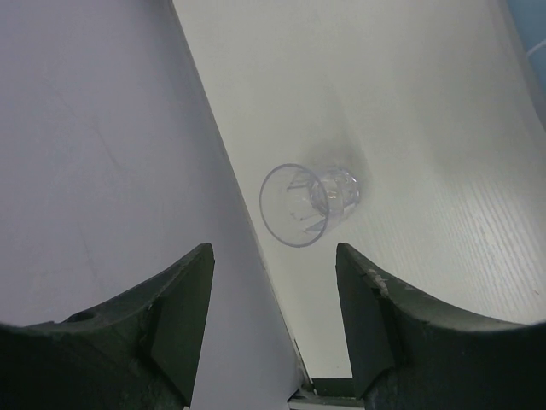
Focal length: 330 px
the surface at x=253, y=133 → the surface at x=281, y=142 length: 1.9 in
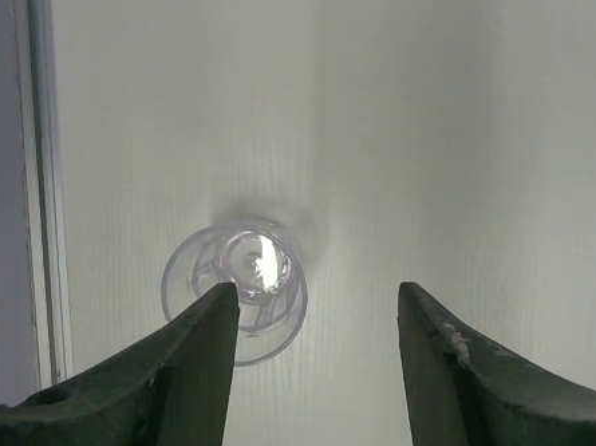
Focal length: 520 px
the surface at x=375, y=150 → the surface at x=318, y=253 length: 3.3 in
